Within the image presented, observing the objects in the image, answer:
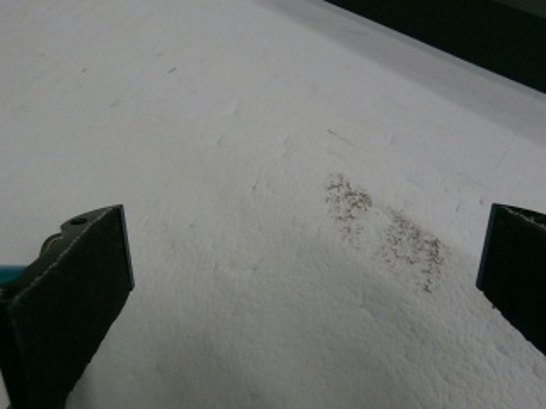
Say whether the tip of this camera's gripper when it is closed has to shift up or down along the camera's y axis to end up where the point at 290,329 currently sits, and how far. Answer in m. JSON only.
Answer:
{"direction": "down", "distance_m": 0.034}

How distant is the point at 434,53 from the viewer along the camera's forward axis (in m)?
0.187

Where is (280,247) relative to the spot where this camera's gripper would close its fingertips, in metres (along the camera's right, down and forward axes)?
(-0.003, 0.009, 0.021)

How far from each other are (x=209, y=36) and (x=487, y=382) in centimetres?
19.1

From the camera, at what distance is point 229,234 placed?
0.136 meters

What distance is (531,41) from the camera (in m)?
0.162

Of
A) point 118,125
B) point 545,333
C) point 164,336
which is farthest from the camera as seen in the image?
point 118,125

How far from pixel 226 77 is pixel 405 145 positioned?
0.291ft

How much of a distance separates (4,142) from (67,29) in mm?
79

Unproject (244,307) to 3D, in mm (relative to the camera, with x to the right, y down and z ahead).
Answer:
(-9, 34, 123)

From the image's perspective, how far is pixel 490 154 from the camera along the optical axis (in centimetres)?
15.4

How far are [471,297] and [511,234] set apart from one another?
51mm

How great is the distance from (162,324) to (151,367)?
1.3 centimetres

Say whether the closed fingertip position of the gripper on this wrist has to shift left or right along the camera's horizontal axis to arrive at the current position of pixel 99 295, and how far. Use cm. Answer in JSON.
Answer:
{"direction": "left", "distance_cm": 4.2}

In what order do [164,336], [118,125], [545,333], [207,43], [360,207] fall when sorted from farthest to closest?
[207,43] → [118,125] → [360,207] → [164,336] → [545,333]

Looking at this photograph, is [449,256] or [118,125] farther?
[118,125]

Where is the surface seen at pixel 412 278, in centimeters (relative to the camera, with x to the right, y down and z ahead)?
(4.7, 2.5, 12.7)

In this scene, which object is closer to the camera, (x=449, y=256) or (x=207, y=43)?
(x=449, y=256)

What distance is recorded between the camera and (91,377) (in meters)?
0.112

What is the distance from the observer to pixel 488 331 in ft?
0.388

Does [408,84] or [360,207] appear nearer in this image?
[360,207]

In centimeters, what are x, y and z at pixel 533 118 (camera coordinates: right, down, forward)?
(11.4, -3.8, 16.5)

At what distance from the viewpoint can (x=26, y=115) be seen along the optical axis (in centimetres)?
16.6

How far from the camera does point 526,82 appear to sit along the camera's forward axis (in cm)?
17.4

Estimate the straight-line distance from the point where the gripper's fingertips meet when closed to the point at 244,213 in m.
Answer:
0.033

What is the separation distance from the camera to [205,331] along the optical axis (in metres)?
0.119

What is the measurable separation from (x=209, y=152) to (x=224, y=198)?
0.024m
